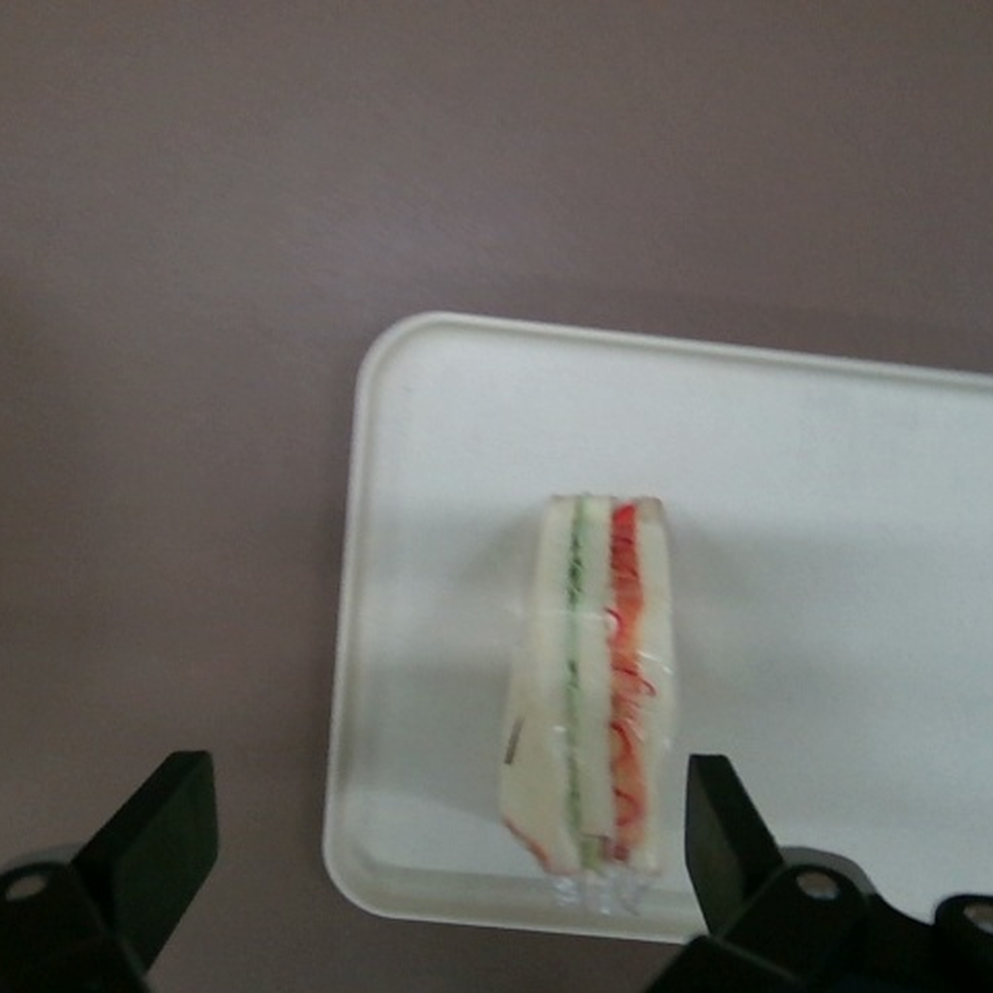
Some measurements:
Judging by the image, how wide do you think the sandwich at (592, 694) is? Use mm. Answer: Edge to edge, the sandwich at (592, 694) spans 61 millimetres.
Let me know the length of the sandwich at (592, 694). Use mm. Answer: The longest side of the sandwich at (592, 694) is approximately 147 millimetres.
which is nearer, the sandwich at (592, 694) or the tray at (925, 538) Answer: When the sandwich at (592, 694) and the tray at (925, 538) are compared by distance to the camera, the closer is the sandwich.
